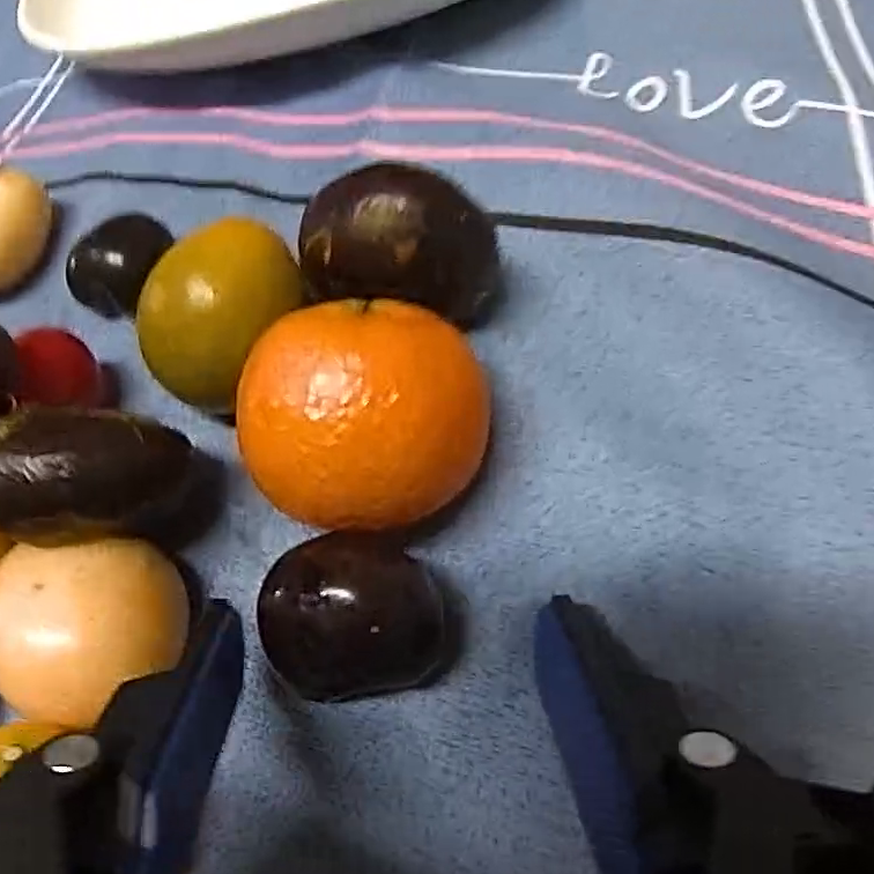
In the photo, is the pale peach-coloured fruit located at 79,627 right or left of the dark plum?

left

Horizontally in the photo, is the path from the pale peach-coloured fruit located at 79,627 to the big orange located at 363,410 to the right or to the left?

right

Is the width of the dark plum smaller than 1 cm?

no

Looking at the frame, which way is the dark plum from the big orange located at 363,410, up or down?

down

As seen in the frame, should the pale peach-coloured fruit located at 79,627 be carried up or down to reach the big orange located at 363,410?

up

